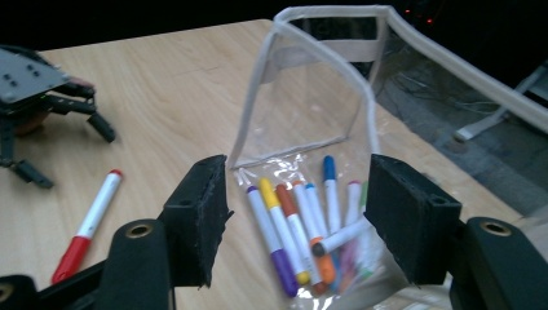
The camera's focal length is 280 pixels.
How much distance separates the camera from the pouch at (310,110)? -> About 0.492 meters from the camera.
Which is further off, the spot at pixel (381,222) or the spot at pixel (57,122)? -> The spot at pixel (57,122), it's more distant.
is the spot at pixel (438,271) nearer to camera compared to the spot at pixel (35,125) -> yes
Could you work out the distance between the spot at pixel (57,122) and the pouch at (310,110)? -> roughly 0.384 meters
